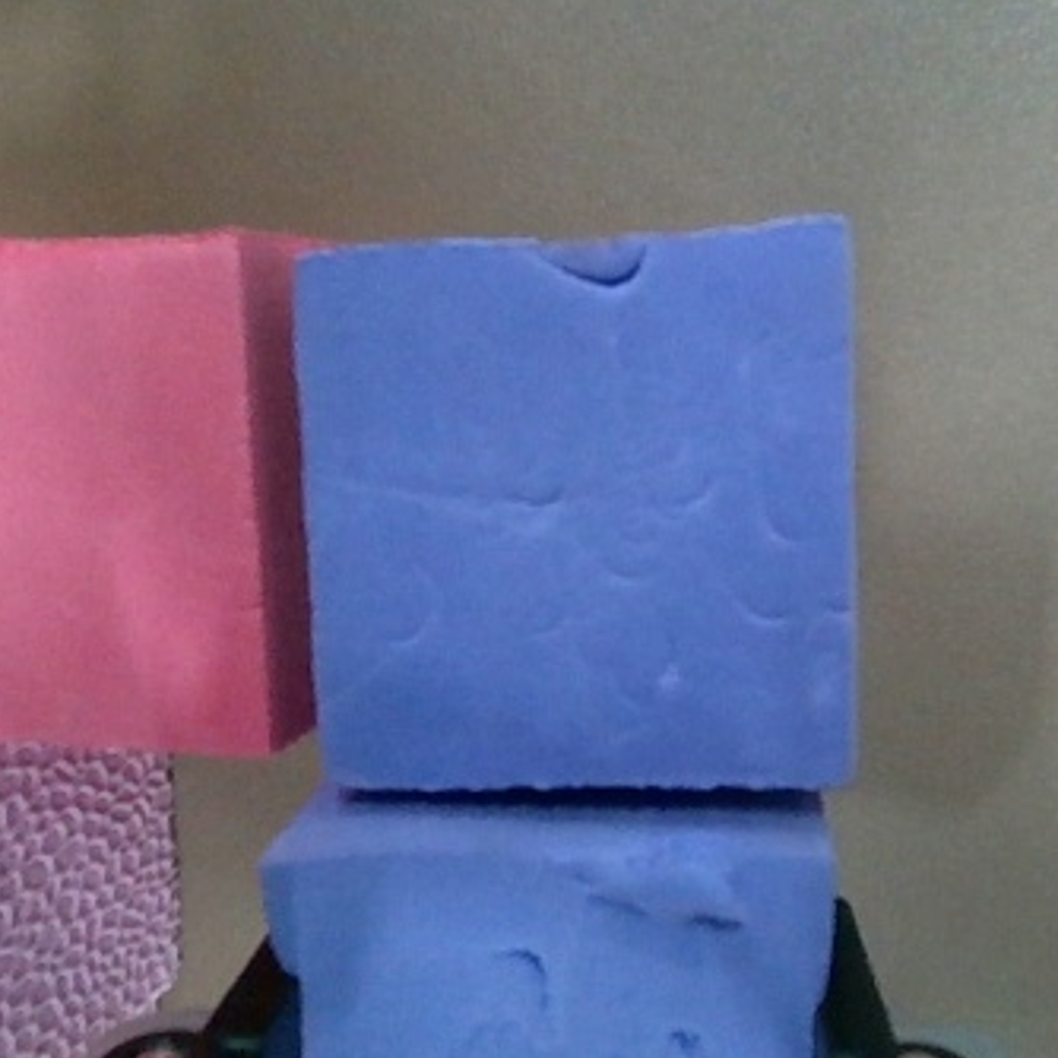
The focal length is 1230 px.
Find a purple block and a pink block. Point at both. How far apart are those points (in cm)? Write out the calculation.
Purple block: at (581, 445), depth: about 12.6 cm
Pink block: at (45, 445), depth: about 13.7 cm
Gap across the image: about 6.1 cm
Depth gap = 13.7 - 12.6 = 1.1 cm
Straight-line distance = sqrt(gap across the image^2 + depth gap^2) = sqrt(6.1^2 + 1.1^2) = 6.2 cm
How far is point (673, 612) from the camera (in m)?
0.127
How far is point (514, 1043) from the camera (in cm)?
13.0
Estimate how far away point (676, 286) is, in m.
0.123
